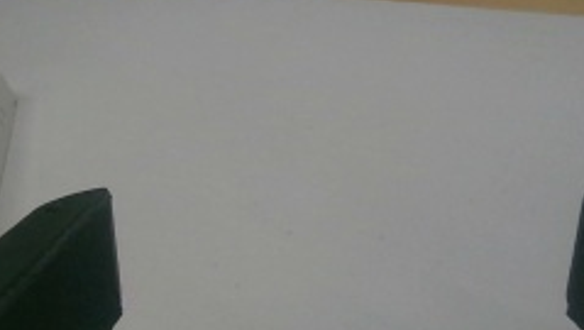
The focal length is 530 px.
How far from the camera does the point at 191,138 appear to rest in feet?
0.948

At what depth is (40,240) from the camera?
0.075 m

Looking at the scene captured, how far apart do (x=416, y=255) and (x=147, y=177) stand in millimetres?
139

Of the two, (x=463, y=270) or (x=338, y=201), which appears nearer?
(x=463, y=270)

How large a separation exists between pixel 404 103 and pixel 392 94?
14 mm

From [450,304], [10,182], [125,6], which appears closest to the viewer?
[450,304]

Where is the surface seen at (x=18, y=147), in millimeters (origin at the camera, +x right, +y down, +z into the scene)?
(-162, -10, 310)

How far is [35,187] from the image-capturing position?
27.4 cm

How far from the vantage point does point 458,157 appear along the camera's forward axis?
242 mm

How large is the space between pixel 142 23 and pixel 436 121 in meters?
0.287

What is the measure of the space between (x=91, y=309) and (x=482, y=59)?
27.9cm

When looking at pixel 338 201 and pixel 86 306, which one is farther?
pixel 338 201

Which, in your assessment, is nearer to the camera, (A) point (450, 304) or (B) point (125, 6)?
(A) point (450, 304)

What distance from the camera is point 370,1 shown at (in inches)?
16.04

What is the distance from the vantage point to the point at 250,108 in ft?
1.002

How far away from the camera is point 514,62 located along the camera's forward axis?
0.301 m

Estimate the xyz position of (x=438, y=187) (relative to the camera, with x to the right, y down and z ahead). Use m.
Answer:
(0.062, 0.010, 0.227)

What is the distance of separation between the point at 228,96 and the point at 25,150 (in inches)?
4.84

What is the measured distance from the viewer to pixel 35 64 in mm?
414

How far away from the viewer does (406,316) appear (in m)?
0.177

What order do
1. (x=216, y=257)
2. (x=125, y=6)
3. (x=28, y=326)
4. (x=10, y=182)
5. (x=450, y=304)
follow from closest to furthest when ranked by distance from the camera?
(x=28, y=326) → (x=450, y=304) → (x=216, y=257) → (x=10, y=182) → (x=125, y=6)

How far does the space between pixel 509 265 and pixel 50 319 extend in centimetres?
16.2

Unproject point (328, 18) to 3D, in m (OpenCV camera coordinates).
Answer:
(0.027, -0.107, 0.391)
